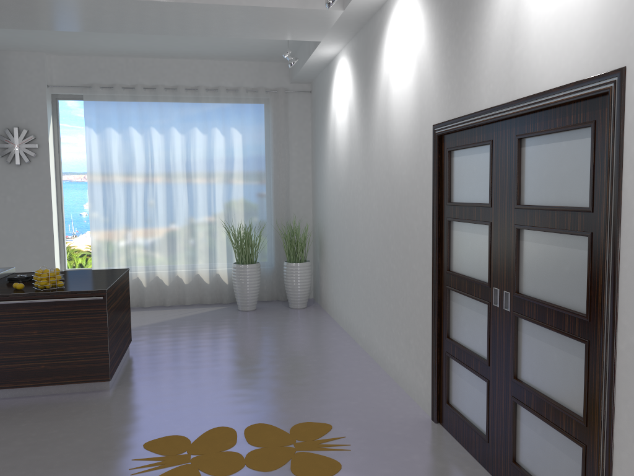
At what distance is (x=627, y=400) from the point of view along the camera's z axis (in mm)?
2047

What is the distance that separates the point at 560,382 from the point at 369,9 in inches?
141

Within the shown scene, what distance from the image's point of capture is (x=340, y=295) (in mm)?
6606

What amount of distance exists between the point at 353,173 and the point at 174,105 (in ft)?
10.7

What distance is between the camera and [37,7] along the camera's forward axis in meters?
4.63

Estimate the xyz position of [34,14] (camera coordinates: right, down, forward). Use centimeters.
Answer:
(-248, -196, 482)

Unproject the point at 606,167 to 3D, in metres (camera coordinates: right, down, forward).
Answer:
(1.13, -0.27, 2.15)

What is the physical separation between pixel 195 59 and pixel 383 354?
16.7 feet

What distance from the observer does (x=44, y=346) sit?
14.4 feet

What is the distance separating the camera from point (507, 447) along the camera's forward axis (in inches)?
116

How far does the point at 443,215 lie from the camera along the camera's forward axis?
3.66 m

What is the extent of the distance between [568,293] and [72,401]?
3.74 metres

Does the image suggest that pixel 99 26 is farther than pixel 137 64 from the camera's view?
No

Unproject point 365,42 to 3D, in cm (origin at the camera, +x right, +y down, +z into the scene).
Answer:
(46, -187, 525)

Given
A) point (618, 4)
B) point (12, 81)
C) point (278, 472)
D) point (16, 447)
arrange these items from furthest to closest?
point (12, 81)
point (16, 447)
point (278, 472)
point (618, 4)

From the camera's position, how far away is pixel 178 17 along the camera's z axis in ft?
16.3

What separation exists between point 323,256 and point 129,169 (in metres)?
2.97

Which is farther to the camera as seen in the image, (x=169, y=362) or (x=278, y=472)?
(x=169, y=362)

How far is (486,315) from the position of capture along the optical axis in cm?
315

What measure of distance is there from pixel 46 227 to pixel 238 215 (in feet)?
8.48

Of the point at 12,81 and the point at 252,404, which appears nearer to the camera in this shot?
the point at 252,404

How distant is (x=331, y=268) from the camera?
7038 millimetres

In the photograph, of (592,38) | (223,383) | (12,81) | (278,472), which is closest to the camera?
(592,38)
